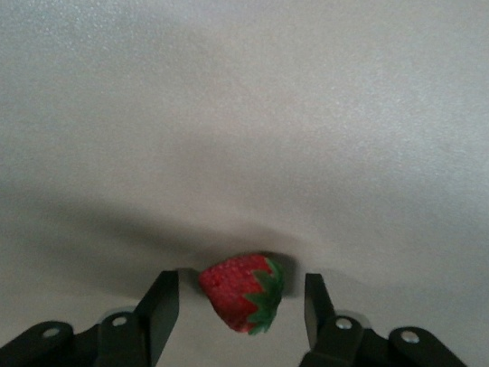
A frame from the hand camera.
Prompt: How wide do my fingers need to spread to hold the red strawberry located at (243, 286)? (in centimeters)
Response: Around 3.0 cm across.

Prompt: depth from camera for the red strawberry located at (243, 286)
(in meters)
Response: It's roughly 0.142 m from the lens.

